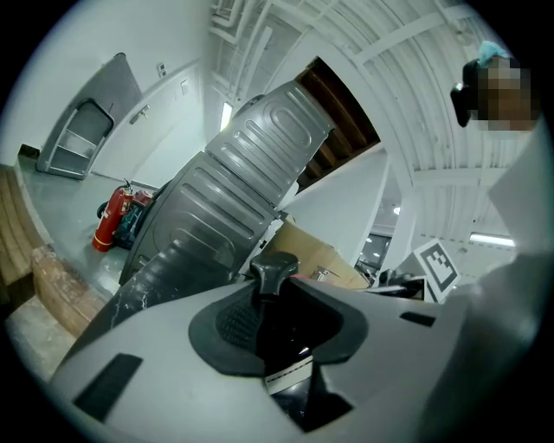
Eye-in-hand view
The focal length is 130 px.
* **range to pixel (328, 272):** 48.5 cm
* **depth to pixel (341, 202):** 149.8 cm
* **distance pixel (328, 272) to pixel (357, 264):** 99.7 cm
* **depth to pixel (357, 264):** 119.7 cm
